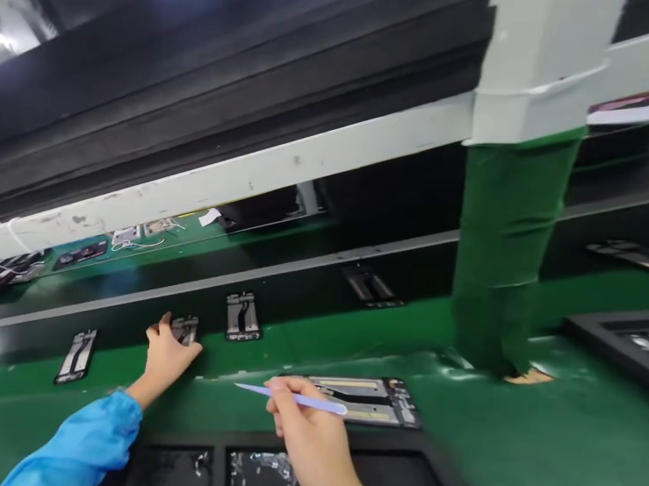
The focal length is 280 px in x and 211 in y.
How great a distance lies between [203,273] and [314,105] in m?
1.040

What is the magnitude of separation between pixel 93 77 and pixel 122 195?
13.3 centimetres

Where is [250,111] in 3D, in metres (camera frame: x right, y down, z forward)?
(-0.054, -0.143, 0.222)

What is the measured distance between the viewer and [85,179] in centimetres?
21.2

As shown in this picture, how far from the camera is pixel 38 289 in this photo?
854 millimetres

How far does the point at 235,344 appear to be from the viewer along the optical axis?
1.818 ft

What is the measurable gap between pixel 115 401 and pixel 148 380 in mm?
61

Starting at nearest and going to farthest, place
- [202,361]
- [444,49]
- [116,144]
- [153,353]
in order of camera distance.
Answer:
[116,144] → [444,49] → [153,353] → [202,361]

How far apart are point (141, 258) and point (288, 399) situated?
861 mm

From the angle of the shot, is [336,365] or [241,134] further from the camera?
[336,365]

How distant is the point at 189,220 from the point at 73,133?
1005 mm

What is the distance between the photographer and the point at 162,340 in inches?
18.21

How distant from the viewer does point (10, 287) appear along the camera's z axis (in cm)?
80.2

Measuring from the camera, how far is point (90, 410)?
0.301 meters

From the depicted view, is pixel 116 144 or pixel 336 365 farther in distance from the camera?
pixel 336 365

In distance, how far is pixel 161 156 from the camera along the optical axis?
22.5 cm

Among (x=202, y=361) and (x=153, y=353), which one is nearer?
(x=153, y=353)

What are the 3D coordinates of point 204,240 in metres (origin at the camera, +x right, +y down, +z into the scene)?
(-0.412, -0.010, 0.978)

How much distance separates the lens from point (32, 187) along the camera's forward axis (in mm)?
190

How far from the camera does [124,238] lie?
105.7cm

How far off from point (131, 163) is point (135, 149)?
0.022m

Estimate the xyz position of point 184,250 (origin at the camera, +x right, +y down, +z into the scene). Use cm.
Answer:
(-47.2, 4.3, 93.4)

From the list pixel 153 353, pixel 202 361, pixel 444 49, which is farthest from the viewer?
pixel 202 361
